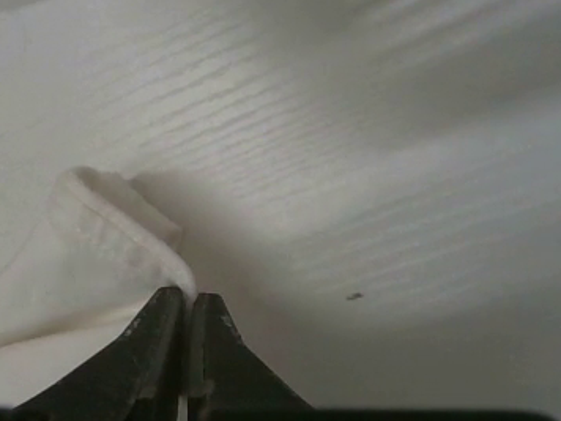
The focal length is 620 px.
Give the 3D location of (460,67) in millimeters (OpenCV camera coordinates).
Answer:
(42, -34, 154)

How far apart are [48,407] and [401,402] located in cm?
10.8

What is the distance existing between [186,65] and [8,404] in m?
0.125

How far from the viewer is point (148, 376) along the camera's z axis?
0.302 ft

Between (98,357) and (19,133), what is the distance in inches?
4.59

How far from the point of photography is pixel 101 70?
0.593 feet

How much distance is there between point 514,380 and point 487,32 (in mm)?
84

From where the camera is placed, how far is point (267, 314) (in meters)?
0.171

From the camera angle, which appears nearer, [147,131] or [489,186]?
[489,186]

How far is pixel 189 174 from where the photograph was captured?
0.573ft

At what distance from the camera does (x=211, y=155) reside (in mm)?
173

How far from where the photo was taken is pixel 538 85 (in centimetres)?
14.9

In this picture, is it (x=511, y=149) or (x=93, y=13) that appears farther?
(x=93, y=13)

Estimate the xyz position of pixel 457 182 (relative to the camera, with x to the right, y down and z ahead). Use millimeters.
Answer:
(43, -7, 155)

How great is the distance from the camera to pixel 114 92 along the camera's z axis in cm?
18.0

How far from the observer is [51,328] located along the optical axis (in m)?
0.189

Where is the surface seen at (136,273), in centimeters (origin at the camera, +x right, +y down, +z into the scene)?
(-4.2, 1.8, 17.4)

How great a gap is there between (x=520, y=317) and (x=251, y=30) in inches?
3.91

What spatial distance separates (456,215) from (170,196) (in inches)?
3.05

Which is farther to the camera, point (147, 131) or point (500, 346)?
point (147, 131)

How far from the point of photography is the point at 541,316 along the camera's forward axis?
0.499 feet
